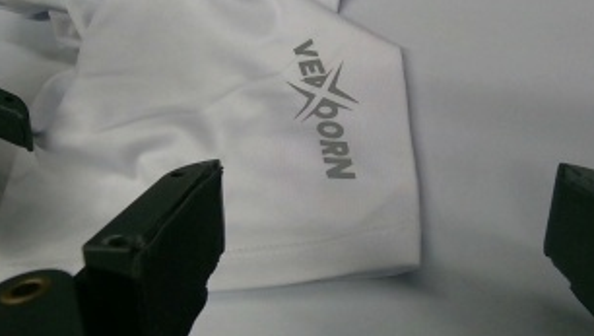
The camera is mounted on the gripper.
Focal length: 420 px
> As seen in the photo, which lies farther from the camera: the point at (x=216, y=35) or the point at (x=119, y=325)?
point at (x=216, y=35)
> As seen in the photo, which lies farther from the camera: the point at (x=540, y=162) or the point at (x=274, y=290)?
point at (x=274, y=290)
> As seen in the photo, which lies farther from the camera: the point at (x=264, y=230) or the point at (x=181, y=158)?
point at (x=181, y=158)
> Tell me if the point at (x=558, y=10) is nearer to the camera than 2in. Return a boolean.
false
